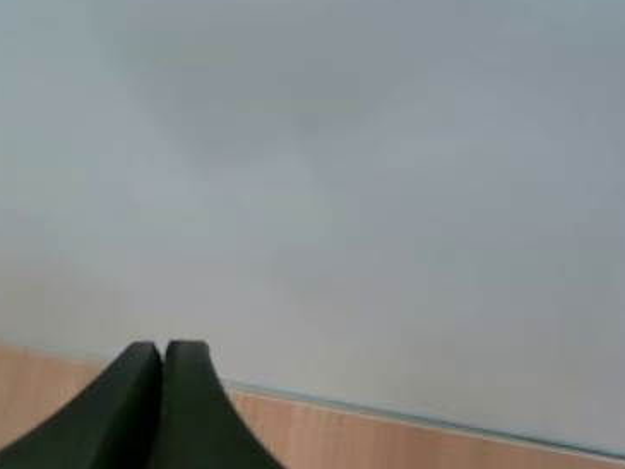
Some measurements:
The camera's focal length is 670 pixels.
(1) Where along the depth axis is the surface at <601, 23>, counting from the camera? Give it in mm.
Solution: 179 millimeters
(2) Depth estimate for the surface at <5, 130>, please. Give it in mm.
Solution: 252 millimeters
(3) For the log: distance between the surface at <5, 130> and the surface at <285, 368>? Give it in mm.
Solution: 195 millimeters
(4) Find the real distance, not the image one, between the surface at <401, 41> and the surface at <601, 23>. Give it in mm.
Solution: 52 millimeters
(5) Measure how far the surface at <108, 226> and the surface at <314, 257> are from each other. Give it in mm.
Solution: 93 millimeters
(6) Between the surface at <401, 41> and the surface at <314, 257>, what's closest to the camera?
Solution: the surface at <401, 41>
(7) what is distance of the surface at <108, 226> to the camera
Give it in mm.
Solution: 292 millimeters
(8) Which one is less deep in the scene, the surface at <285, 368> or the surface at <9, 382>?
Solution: the surface at <285, 368>
